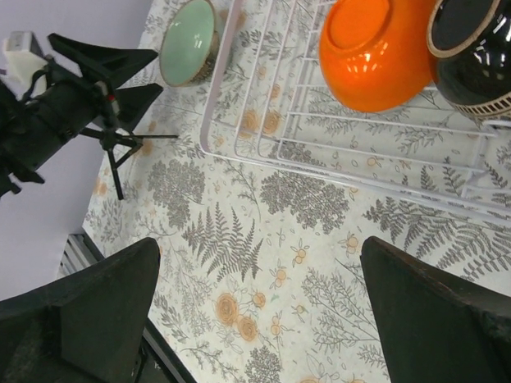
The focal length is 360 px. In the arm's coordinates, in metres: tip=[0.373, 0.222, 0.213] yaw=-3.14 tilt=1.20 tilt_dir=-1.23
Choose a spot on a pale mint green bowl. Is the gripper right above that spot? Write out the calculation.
Pale mint green bowl: pixel (189, 49)
Spot straight below the gripper: (422, 257)
Error right in the image ≈ -0.279 m
Error up in the image ≈ 0.303 m
Image right, in the arm's axes = (cos(yaw), sin(yaw)) = (cos(-3.14), sin(-3.14)) = (-1.000, -0.002)
Image up, in the arm's axes = (-sin(yaw), cos(yaw)) = (0.002, -1.000)
Move = error right * image right + error up * image up = -0.279 * (-1.000, -0.002) + 0.303 * (0.002, -1.000) = (0.280, -0.302) m
Goal = tip + move = (0.373, 0.222) + (0.280, -0.302) = (0.653, -0.080) m
Length of the move = sqrt(0.280^2 + (-0.302)^2) = 0.412 m
Lined up (within 0.02 m)? 0.412 >= 0.02, so no
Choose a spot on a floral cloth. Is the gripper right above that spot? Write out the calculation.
Floral cloth: pixel (262, 317)
Spot straight below the gripper: (422, 257)
Error right in the image ≈ -0.184 m
Error up in the image ≈ -0.063 m
Image right, in the arm's axes = (cos(yaw), sin(yaw)) = (cos(-3.14), sin(-3.14)) = (-1.000, -0.002)
Image up, in the arm's axes = (-sin(yaw), cos(yaw)) = (0.002, -1.000)
Move = error right * image right + error up * image up = -0.184 * (-1.000, -0.002) + (-0.063) * (0.002, -1.000) = (0.184, 0.063) m
Goal = tip + move = (0.373, 0.222) + (0.184, 0.063) = (0.557, 0.285) m
Length of the move = sqrt(0.184^2 + 0.063^2) = 0.194 m
Lined up (within 0.02 m)? 0.194 >= 0.02, so no
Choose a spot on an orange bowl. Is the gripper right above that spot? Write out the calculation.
Orange bowl: pixel (372, 44)
Spot straight below the gripper: (422, 257)
Error right in the image ≈ 0.003 m
Error up in the image ≈ 0.159 m
Image right, in the arm's axes = (cos(yaw), sin(yaw)) = (cos(-3.14), sin(-3.14)) = (-1.000, -0.002)
Image up, in the arm's axes = (-sin(yaw), cos(yaw)) = (0.002, -1.000)
Move = error right * image right + error up * image up = 0.003 * (-1.000, -0.002) + 0.159 * (0.002, -1.000) = (-0.003, -0.159) m
Goal = tip + move = (0.373, 0.222) + (-0.003, -0.159) = (0.370, 0.063) m
Length of the move = sqrt((-0.003)^2 + (-0.159)^2) = 0.159 m
Lined up (within 0.02 m)? 0.159 >= 0.02, so no
